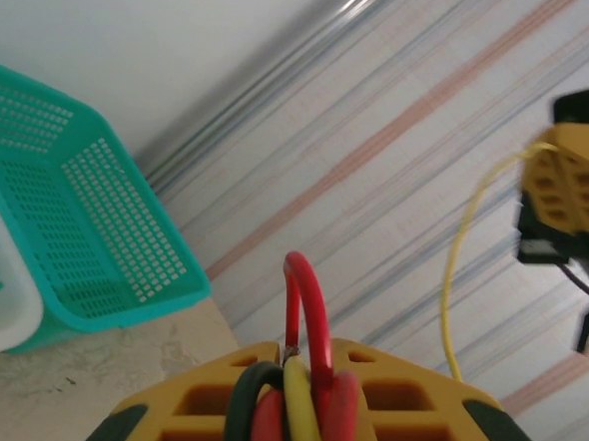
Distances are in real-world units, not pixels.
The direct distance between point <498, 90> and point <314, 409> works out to 80.7 cm.
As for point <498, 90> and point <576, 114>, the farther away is point <498, 90>.
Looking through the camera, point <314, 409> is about 6.9 cm away.
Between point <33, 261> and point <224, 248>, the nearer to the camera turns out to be point <33, 261>.
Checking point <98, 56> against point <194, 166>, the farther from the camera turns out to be point <194, 166>.
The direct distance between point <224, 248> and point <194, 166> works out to 19.8 cm.
